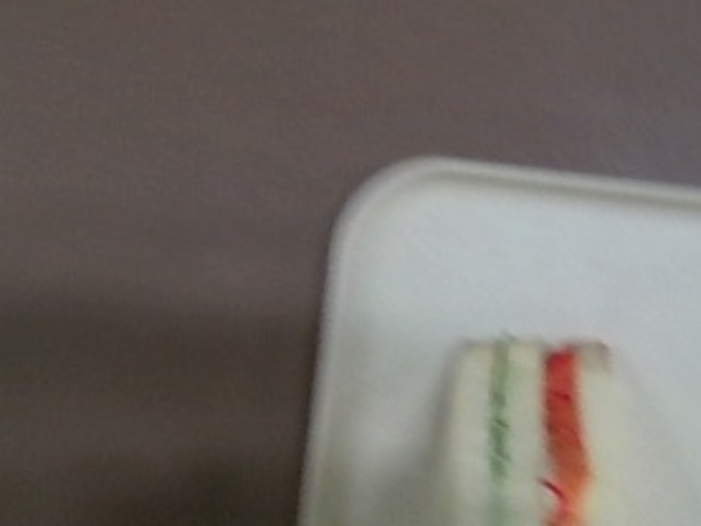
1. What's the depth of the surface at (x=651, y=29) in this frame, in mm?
The depth is 319 millimeters.
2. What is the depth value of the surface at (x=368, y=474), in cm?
It's roughly 33 centimeters from the lens.
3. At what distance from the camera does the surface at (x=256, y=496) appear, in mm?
Maybe 332 millimeters.
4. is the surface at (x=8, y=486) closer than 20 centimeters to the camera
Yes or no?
No
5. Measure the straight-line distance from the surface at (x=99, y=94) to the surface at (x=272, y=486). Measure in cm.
Best guess: 14 centimeters.
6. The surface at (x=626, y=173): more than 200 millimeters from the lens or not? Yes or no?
Yes
